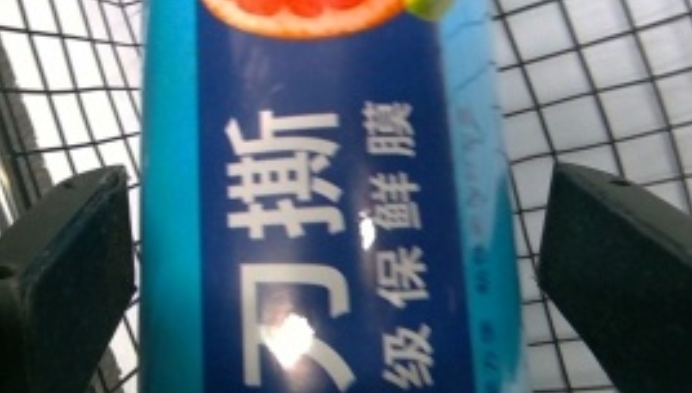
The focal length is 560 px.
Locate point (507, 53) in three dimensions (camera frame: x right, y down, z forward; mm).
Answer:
(44, -40, 158)

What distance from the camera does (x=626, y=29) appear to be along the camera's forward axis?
0.153m

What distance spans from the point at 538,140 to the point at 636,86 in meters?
0.027

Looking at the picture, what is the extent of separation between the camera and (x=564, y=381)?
17.4 cm

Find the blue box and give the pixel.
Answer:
(318, 195)

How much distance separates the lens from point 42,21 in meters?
0.188

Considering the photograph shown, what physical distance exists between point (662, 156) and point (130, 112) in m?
0.160

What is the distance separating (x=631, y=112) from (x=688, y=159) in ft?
0.061

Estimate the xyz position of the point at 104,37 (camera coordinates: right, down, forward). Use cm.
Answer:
(-8.3, -5.4, 18.1)

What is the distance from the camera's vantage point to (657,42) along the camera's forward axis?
0.499ft

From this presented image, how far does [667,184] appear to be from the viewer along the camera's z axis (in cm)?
16.0

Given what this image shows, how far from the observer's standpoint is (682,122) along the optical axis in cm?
15.5

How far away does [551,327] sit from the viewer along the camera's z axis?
0.171 metres

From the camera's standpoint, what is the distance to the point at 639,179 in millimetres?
161
